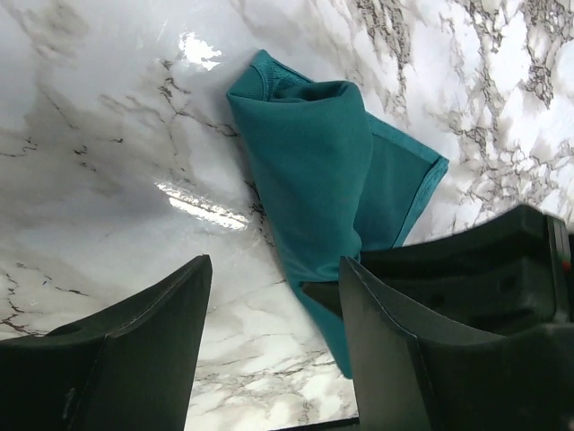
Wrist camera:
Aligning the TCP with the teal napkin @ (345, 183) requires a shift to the right.
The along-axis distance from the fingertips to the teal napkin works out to 2.9 centimetres.
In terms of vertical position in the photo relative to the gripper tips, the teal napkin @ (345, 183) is further up.
